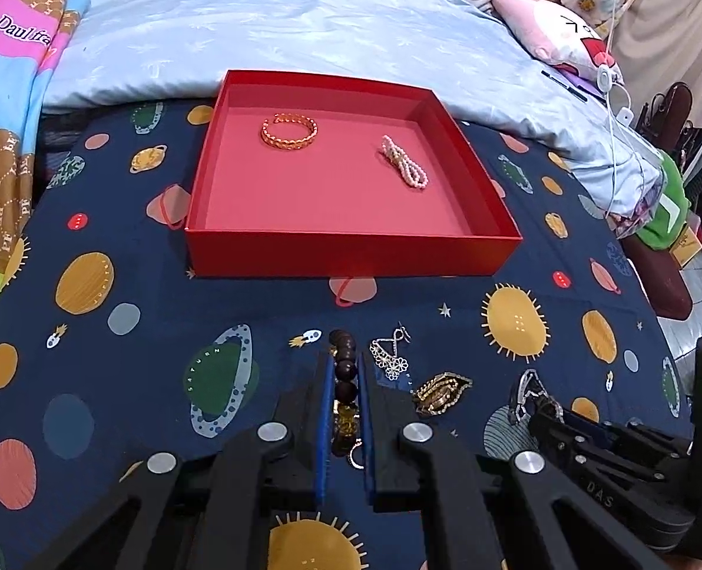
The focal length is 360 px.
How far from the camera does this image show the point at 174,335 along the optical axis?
8.36 inches

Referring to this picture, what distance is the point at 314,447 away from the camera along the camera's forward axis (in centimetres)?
8.0

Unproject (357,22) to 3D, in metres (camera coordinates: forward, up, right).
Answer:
(0.536, 0.477, 0.013)

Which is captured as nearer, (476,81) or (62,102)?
(62,102)

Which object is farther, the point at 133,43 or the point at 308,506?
the point at 133,43

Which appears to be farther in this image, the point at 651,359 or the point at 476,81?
the point at 476,81

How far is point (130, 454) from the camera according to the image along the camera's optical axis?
166mm

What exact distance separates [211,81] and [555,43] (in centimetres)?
92.8

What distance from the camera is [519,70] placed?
0.618 metres

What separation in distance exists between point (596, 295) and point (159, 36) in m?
0.643

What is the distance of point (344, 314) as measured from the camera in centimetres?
24.8

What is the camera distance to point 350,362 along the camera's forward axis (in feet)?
0.427

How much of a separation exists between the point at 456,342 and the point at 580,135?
0.503m

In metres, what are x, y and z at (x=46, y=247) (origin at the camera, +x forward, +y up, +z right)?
(0.220, 0.027, -0.251)

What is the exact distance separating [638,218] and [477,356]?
0.833 metres

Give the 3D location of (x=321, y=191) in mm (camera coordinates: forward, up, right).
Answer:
(311, 82, -26)

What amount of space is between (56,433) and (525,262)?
400 mm

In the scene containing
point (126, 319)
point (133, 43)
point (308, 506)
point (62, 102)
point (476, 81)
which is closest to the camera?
point (308, 506)

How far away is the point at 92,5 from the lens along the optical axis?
43.5cm

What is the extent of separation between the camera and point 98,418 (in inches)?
6.71

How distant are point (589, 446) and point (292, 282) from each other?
0.740ft

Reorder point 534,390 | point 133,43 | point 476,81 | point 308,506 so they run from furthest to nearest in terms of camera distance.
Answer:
point 476,81
point 133,43
point 534,390
point 308,506

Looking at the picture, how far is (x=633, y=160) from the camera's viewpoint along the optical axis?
1.833 feet
